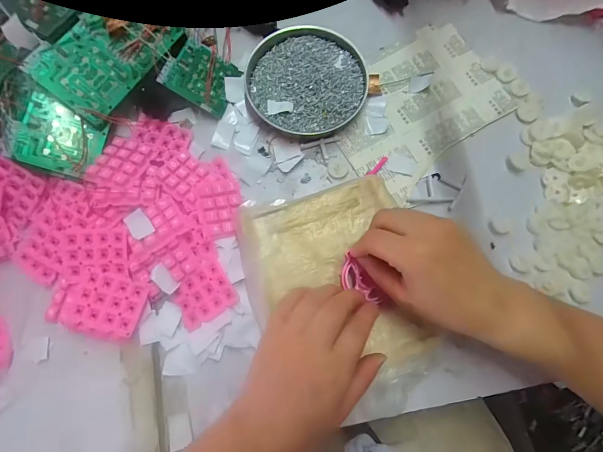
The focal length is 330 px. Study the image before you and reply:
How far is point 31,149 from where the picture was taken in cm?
32.0

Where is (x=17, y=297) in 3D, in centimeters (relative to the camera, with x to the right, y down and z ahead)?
(-28.1, 7.1, 32.8)

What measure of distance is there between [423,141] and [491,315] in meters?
0.213

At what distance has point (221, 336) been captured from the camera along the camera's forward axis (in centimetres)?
32.1

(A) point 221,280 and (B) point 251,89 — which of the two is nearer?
(A) point 221,280

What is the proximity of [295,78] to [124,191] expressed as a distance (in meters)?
0.226

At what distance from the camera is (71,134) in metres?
0.333

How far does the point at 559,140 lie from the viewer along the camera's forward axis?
37.2 cm

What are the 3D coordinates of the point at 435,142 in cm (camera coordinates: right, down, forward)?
(15.4, -9.6, 37.9)

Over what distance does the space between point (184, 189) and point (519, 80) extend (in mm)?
408

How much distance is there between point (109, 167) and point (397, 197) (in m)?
0.300

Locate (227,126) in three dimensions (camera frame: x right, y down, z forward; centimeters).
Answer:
(-8.4, -11.4, 37.8)

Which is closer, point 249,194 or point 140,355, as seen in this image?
point 140,355

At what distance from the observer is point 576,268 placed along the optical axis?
0.345 meters

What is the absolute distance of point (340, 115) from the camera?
37.5 centimetres

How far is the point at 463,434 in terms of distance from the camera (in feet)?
1.181

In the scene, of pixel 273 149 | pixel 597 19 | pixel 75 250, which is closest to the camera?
pixel 75 250

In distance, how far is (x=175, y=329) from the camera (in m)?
0.323

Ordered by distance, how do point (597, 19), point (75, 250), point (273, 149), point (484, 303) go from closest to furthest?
point (484, 303) → point (75, 250) → point (273, 149) → point (597, 19)

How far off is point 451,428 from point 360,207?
26.5 centimetres

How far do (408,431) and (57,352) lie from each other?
15.04 inches

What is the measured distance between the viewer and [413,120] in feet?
1.271

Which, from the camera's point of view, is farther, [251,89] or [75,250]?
[251,89]
